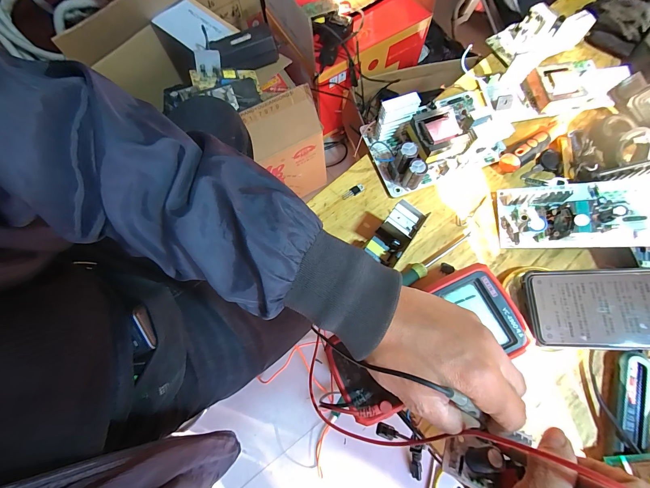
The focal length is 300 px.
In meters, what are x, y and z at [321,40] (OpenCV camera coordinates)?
(-0.011, -0.570, 0.827)

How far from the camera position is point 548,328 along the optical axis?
0.984 feet

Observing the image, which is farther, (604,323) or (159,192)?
(604,323)

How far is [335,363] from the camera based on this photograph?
287 mm

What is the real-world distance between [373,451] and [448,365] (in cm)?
75.1

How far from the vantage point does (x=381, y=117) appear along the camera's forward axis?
0.358m

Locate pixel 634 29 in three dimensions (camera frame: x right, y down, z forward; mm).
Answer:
(431, -299, 412)

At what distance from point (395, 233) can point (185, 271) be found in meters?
0.199

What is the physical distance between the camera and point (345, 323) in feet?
0.668

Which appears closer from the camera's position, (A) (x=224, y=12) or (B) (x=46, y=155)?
(B) (x=46, y=155)

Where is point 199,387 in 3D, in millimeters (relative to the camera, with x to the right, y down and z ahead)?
(-206, 235, 487)

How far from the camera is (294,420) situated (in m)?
0.798

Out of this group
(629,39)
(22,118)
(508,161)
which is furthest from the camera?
(629,39)

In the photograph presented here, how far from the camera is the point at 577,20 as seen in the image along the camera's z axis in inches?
15.85

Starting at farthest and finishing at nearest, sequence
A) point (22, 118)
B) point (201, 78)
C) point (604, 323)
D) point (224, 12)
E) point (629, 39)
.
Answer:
point (224, 12)
point (201, 78)
point (629, 39)
point (604, 323)
point (22, 118)

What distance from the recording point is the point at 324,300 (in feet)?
0.663

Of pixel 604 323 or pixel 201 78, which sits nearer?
pixel 604 323

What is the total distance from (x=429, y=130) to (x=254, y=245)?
261 mm

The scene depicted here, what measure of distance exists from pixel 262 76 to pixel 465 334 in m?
0.765

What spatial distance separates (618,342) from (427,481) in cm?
67.2

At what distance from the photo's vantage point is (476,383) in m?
0.181

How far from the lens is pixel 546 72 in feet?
1.224

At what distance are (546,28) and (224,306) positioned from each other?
2.152 ft
